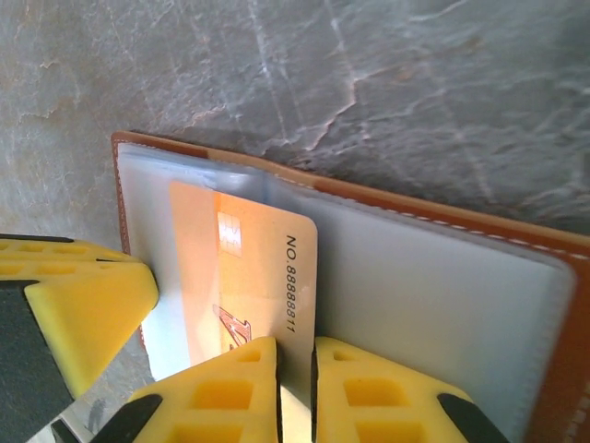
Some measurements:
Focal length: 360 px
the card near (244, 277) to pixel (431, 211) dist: 5.1 cm.
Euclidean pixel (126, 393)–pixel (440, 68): 26.0 cm.
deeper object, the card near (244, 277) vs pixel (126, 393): Pixel (126, 393).
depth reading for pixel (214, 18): 9.5 cm.
